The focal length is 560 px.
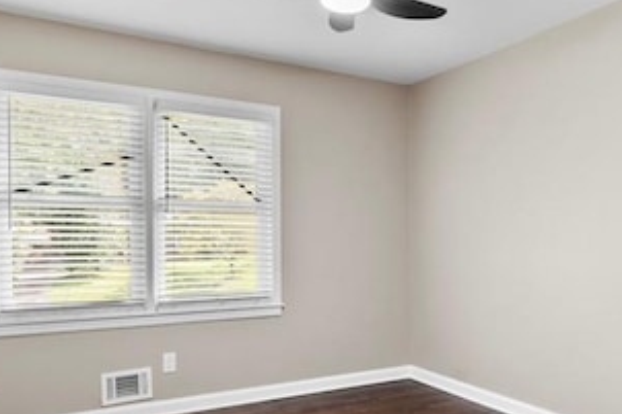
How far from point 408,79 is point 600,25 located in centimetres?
169

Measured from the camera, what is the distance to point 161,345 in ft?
12.4

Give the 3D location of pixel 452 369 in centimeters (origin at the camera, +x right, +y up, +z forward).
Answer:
(113, -131, 431)

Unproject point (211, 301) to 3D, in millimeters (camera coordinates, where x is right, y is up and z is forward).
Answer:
(-711, -695, 3981)

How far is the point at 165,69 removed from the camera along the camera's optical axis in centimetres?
396

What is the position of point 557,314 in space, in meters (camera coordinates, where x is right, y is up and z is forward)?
(1.59, -0.70, 3.49)

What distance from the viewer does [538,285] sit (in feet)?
11.9

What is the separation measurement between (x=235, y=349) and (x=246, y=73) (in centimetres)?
203

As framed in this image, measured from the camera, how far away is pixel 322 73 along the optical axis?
4561mm

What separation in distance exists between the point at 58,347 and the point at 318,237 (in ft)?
6.56

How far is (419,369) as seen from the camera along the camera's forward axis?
4.67 m

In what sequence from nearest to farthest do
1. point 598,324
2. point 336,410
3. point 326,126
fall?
point 598,324, point 336,410, point 326,126

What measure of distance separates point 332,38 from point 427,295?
2.18m

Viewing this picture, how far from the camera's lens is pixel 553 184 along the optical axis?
359cm

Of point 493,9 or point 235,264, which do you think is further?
point 235,264

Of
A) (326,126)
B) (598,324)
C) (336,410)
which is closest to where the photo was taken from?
(598,324)

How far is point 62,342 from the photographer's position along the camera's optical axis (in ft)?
11.5

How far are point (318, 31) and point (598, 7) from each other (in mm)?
1682

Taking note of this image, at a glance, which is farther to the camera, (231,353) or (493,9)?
(231,353)

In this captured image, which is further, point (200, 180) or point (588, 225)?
point (200, 180)

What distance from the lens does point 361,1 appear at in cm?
252

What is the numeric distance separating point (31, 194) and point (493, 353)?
10.7 feet

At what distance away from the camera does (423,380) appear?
4586 mm
